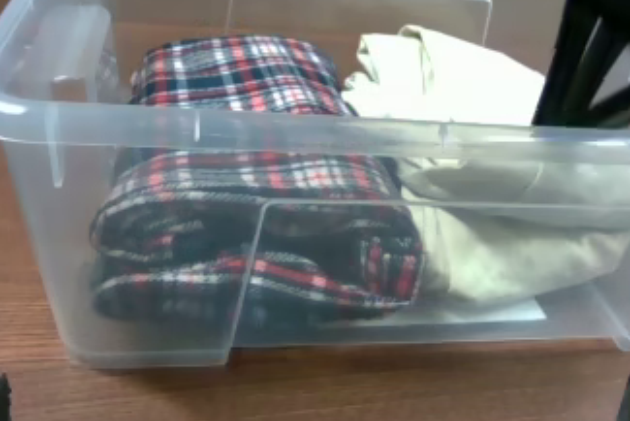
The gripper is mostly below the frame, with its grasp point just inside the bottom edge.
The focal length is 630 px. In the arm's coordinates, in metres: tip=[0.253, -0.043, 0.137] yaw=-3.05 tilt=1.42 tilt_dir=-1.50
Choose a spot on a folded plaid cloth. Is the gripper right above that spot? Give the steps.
Folded plaid cloth: at (260, 200)
Where the gripper would land: below the image
Gap right in the image ≈ -0.013 m
Gap up in the image ≈ 0.116 m
Image right, in the arm's axes = (cos(yaw), sin(yaw)) = (cos(-3.05), sin(-3.05)) = (-0.996, -0.091)
Image up, in the arm's axes = (-sin(yaw), cos(yaw)) = (0.091, -0.996)
Move = gap right * image right + gap up * image up = -0.013 * (-0.996, -0.091) + 0.116 * (0.091, -0.996) = (0.024, -0.114) m
Target = tip + move = (0.253, -0.043) + (0.024, -0.114) = (0.277, -0.157) m
Distance to move = sqrt(0.024^2 + (-0.114)^2) = 0.116 m
Lined up (within 0.02 m)? 0.116 >= 0.02, so no
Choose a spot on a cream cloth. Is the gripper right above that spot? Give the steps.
Cream cloth: at (532, 181)
Where the gripper would land: below the image
Gap right in the image ≈ 0.085 m
Gap up in the image ≈ 0.133 m
Image right, in the arm's axes = (cos(yaw), sin(yaw)) = (cos(-3.05), sin(-3.05)) = (-0.996, -0.091)
Image up, in the arm's axes = (-sin(yaw), cos(yaw)) = (0.091, -0.996)
Move = gap right * image right + gap up * image up = 0.085 * (-0.996, -0.091) + 0.133 * (0.091, -0.996) = (-0.073, -0.140) m
Target = tip + move = (0.253, -0.043) + (-0.073, -0.140) = (0.180, -0.183) m
Distance to move = sqrt((-0.073)^2 + (-0.140)^2) = 0.158 m
Lined up (within 0.02 m)? 0.158 >= 0.02, so no
